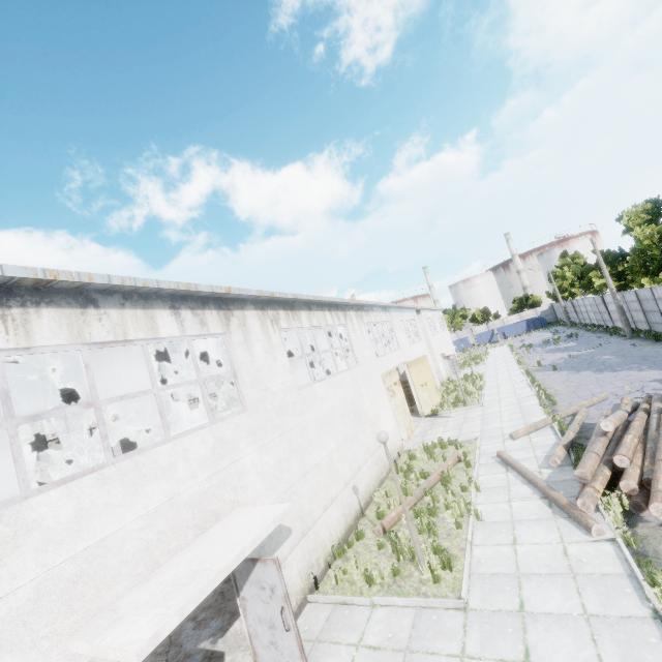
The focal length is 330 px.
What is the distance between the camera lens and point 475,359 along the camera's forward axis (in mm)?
43594

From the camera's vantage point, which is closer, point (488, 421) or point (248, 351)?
point (248, 351)

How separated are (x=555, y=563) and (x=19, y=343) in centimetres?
1067

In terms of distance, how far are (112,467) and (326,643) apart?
562cm

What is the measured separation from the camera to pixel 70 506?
4.78 metres

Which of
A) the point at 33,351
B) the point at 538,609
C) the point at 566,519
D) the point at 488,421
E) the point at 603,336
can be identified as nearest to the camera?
the point at 33,351

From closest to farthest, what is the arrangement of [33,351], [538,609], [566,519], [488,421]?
[33,351]
[538,609]
[566,519]
[488,421]

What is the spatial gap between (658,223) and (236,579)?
39480 millimetres

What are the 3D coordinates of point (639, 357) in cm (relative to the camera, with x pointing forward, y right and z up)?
(2084, 1944, -166)

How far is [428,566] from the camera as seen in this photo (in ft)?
25.6

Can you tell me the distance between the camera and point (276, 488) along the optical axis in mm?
8438

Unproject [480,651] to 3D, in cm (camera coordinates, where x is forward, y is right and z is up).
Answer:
(566, 255, -547)

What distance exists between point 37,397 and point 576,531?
22.4m

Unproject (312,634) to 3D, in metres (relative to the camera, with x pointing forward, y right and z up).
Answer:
(7.12, -0.39, -6.53)

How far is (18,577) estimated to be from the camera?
13.5ft

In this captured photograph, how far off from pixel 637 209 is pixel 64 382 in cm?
4295

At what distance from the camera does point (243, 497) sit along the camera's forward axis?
294 inches

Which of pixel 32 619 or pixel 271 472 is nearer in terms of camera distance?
pixel 32 619

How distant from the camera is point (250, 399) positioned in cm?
863

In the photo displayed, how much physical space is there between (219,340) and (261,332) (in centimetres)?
1078

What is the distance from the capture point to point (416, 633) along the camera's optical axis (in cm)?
638

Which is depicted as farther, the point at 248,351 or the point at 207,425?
the point at 248,351

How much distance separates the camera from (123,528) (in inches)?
207
